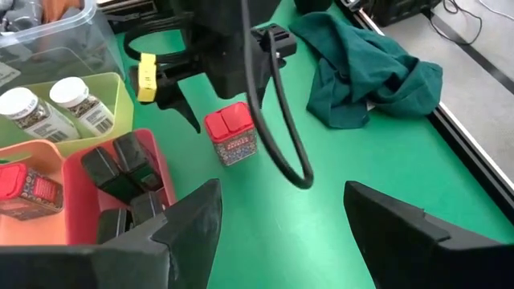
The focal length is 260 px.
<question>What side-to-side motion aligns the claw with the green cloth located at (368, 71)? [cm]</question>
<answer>right by 16.0</answer>
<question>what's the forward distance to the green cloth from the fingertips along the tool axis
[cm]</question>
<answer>33.3</answer>
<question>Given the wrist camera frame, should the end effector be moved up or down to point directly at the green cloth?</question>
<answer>up</answer>
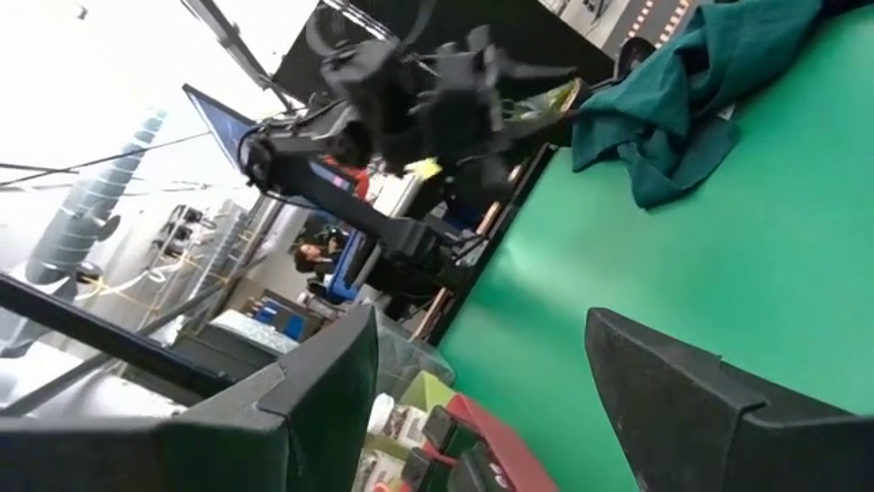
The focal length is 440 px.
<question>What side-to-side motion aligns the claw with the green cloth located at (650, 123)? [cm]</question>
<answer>right by 18.9</answer>
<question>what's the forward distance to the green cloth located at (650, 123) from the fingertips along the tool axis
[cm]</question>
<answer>34.4</answer>
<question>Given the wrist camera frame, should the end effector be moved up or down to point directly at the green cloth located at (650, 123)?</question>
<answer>up</answer>
